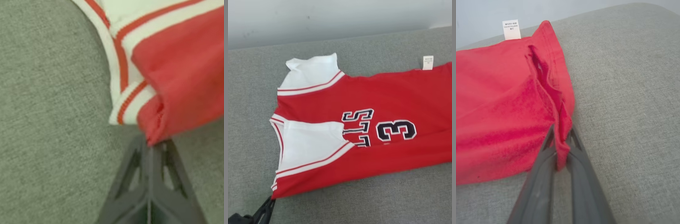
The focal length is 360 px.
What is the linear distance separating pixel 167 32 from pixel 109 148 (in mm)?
52

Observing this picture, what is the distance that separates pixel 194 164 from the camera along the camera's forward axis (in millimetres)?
141

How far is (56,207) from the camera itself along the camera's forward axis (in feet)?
0.44

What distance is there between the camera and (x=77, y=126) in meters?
0.15

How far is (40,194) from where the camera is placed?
5.37 inches

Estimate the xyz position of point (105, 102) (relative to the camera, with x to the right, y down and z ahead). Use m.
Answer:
(-0.003, -0.004, 0.157)

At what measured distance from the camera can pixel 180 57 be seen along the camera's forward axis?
0.432 feet

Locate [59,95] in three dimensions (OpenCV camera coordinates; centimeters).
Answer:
(-2.3, -0.8, 16.0)

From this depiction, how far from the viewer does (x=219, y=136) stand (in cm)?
14.7

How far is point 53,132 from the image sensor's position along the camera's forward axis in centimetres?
15.0

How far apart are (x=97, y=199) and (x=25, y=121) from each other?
46 millimetres

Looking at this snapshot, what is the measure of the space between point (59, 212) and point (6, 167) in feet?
0.09

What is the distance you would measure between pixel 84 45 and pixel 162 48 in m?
0.05

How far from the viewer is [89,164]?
0.466ft

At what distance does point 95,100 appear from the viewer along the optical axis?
0.16 m

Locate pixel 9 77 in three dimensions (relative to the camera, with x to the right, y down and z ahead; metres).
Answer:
(-0.046, -0.016, 0.167)
